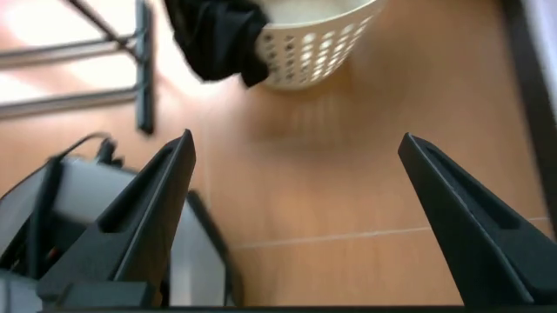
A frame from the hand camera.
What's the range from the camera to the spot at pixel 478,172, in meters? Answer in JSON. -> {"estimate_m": 0.706}
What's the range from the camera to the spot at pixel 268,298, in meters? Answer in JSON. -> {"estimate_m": 0.698}
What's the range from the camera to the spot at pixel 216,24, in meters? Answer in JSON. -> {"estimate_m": 0.446}
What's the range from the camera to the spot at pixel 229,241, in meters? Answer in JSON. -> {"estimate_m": 0.729}
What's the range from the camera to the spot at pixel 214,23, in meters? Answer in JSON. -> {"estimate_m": 0.446}
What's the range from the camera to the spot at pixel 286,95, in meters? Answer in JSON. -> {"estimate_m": 0.763}
